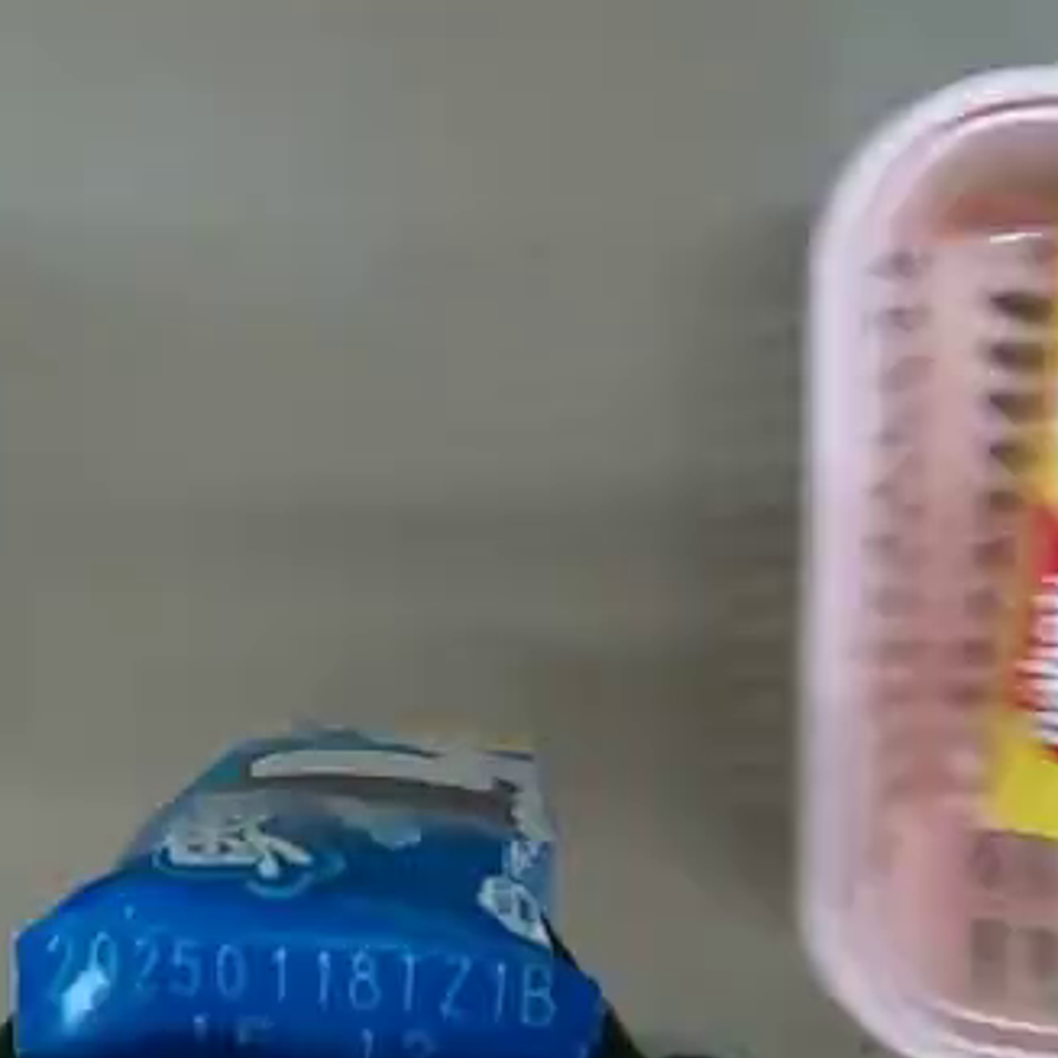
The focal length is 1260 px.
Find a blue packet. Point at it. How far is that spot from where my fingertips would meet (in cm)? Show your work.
Where the fingertips would meet: at (331, 949), depth ~ 15.6 cm
Blue packet: at (305, 1030), depth ~ 10.7 cm
Forward = object depth - fingertip depth = 10.7 - 15.6 = -4.9 cm
Right of the fingertips ~ 0.1 cm
Down from the fingertips ~ -1.0 cm
Total distance = sqrt(forward**2 + right**2 + down**2) = sqrt((-4.9)**2 + 0.1**2 + (-1.0)**2) = 5.0 cm
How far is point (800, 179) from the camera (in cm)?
47.3
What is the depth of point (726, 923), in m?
0.533
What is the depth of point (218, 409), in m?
0.600
